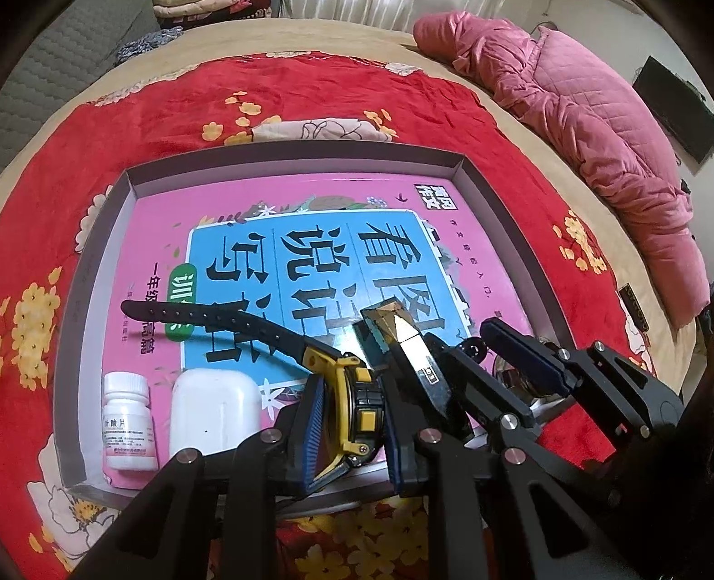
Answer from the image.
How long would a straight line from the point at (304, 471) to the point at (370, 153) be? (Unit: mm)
224 millimetres
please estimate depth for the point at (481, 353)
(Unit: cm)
13.8 centimetres
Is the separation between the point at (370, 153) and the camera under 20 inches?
yep
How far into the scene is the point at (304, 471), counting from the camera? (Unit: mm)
65 millimetres
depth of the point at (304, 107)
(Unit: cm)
26.7 centimetres
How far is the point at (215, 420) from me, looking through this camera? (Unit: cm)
9.5 centimetres
